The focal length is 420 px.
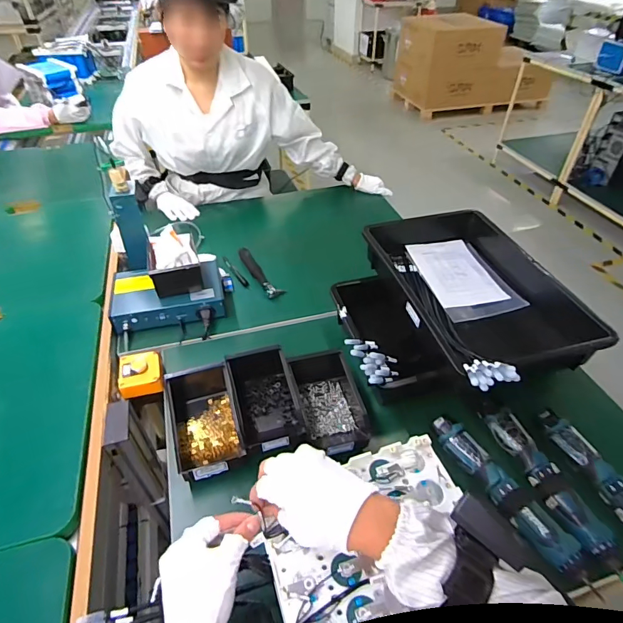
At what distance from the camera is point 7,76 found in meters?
1.672

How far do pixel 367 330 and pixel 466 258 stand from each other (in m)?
0.286

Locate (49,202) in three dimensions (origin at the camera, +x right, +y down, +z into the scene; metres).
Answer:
(-1.057, -0.439, 1.685)

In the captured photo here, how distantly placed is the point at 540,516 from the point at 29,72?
7.061ft

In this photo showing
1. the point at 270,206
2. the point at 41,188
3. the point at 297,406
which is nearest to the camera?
the point at 297,406

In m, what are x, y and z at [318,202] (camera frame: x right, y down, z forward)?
(0.023, -0.368, 1.415)

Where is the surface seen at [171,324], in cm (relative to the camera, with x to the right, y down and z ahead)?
(-29.4, 2.8, 87.7)

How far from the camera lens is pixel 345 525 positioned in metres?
0.411

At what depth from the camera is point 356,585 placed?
43.1cm

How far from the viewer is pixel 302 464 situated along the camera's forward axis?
457 mm

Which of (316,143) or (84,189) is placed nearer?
(316,143)

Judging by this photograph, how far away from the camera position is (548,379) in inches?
28.64

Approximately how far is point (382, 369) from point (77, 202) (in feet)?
5.444

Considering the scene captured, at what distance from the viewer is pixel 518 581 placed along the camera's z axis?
1.214 feet

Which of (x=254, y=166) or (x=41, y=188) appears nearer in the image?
(x=254, y=166)

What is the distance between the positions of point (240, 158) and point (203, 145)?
0.110m

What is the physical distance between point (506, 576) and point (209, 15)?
3.673 feet

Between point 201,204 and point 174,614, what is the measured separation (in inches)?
43.31

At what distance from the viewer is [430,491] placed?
50.2 cm

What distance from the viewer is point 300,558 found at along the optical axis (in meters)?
0.449

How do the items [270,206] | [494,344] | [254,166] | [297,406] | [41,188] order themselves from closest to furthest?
[297,406] → [494,344] → [254,166] → [270,206] → [41,188]

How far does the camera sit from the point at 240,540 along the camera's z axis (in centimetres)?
44.1

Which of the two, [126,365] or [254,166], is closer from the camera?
[126,365]
